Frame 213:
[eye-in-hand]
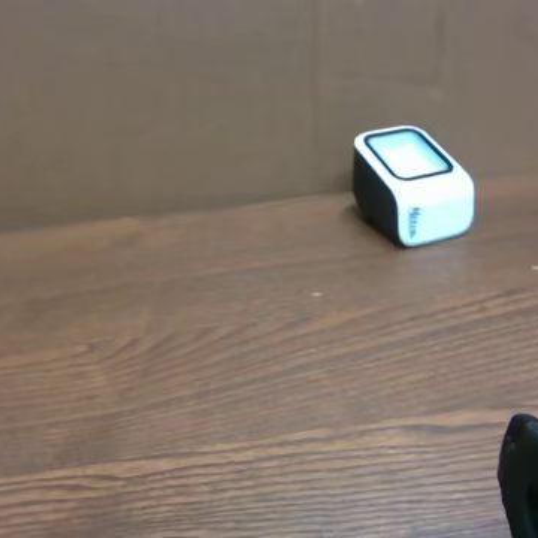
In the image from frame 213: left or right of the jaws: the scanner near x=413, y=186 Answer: Right.
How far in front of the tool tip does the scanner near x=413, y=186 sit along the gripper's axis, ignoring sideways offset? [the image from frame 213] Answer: 0.390 meters.
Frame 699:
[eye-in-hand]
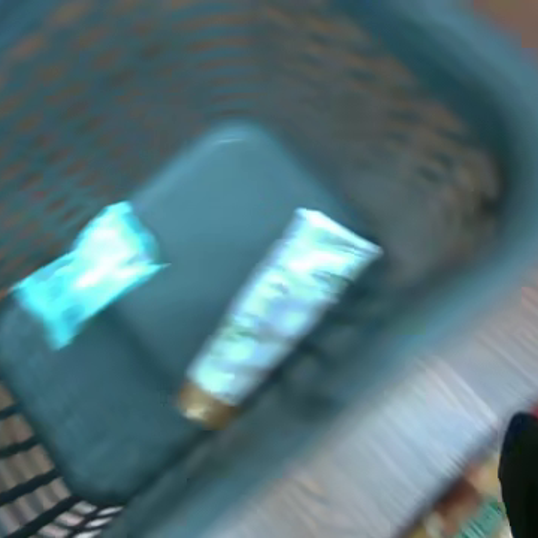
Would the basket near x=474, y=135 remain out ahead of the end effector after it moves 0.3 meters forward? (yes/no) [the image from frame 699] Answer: No.
